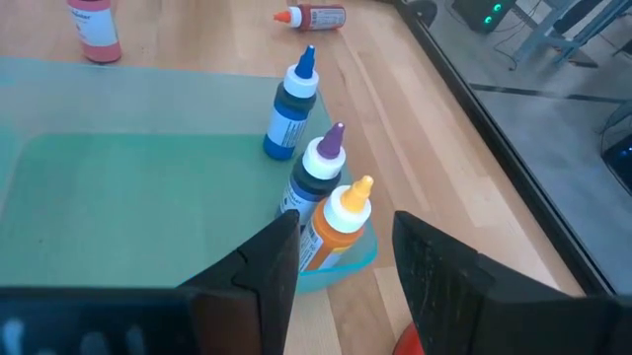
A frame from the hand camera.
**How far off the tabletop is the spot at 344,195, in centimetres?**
It's 10.1cm up.

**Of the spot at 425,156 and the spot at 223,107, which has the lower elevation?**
It's the spot at 425,156.

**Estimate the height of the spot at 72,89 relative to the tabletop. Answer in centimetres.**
It's 4.2cm up.

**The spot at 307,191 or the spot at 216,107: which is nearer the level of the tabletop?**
It's the spot at 216,107.

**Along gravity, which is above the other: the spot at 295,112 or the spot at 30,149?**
The spot at 295,112 is higher.

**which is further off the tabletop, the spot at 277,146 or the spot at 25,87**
It's the spot at 25,87.

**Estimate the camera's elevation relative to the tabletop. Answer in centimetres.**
The camera is at 25.2cm.

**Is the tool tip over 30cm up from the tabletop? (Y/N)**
N

